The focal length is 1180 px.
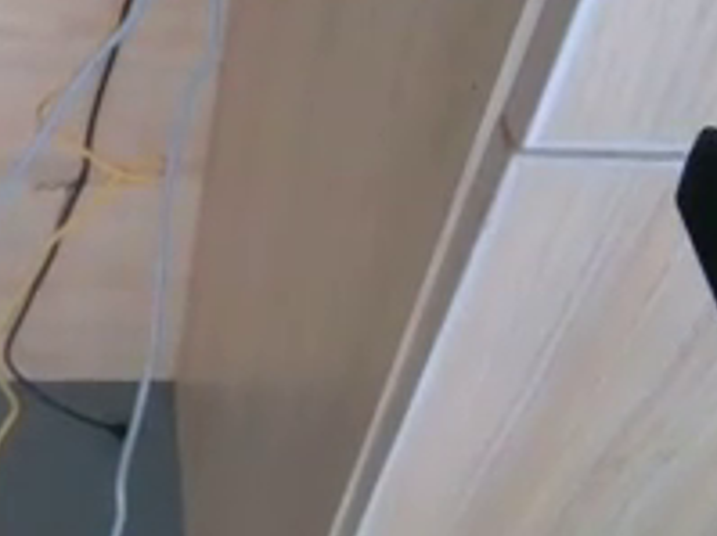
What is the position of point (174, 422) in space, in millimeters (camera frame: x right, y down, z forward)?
(-186, 160, 1198)

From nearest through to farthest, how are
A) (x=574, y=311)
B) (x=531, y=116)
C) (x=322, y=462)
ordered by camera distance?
(x=531, y=116) → (x=574, y=311) → (x=322, y=462)

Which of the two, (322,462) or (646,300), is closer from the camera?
(646,300)

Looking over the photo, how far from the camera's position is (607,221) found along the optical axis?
0.42m

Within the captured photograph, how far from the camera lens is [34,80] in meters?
0.91

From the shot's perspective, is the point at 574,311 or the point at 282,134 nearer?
the point at 574,311

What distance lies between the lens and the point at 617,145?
408mm

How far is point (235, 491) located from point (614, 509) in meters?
0.34

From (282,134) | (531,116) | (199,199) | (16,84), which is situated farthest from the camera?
(199,199)

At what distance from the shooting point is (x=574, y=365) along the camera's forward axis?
47.9 centimetres

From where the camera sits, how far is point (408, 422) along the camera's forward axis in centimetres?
49.2

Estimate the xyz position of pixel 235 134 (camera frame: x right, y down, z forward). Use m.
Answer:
(-0.087, -0.092, 0.841)

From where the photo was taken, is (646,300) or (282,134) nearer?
(646,300)

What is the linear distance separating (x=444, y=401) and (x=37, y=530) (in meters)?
0.73

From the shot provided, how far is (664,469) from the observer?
1.799 ft

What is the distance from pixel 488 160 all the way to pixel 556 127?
0.080 ft

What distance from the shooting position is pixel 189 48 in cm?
90.3

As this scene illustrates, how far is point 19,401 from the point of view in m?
1.18

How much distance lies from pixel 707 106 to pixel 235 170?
48.1 cm

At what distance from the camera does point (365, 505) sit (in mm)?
539

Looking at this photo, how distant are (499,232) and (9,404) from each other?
0.87 m

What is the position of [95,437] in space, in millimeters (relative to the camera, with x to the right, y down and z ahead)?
(-262, 172, 1171)

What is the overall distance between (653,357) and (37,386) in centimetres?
83.9
